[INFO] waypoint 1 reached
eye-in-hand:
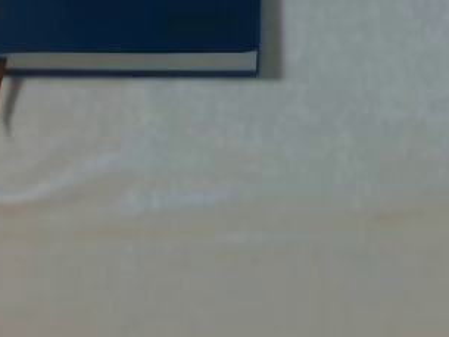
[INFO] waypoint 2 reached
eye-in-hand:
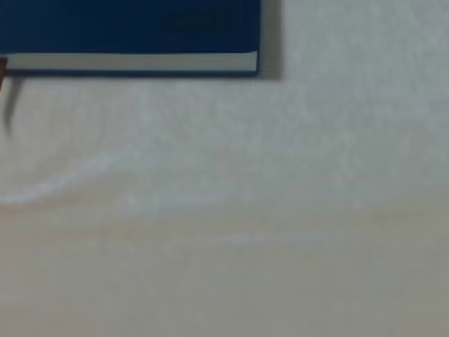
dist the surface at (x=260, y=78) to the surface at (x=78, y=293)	159 millimeters
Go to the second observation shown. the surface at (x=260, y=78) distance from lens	495 millimeters
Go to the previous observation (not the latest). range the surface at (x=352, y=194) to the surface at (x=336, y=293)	58 millimeters
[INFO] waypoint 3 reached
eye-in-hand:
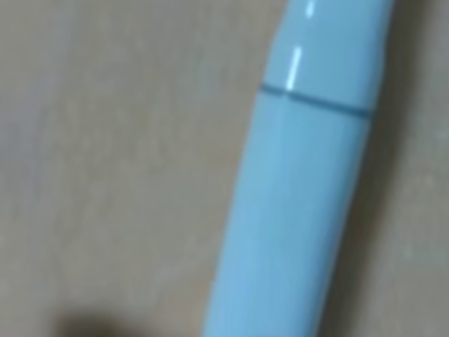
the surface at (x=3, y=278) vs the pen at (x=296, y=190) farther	The surface at (x=3, y=278)
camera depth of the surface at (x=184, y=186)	127 millimeters
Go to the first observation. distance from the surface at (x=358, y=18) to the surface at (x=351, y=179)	121 millimeters
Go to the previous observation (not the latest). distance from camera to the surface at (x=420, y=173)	448 millimeters
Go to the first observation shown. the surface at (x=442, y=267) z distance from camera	413 millimeters
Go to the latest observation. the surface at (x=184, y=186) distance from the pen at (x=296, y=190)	21 millimeters
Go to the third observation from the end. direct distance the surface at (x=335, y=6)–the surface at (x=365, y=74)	58 millimeters
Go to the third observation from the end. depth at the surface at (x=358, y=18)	521 millimeters
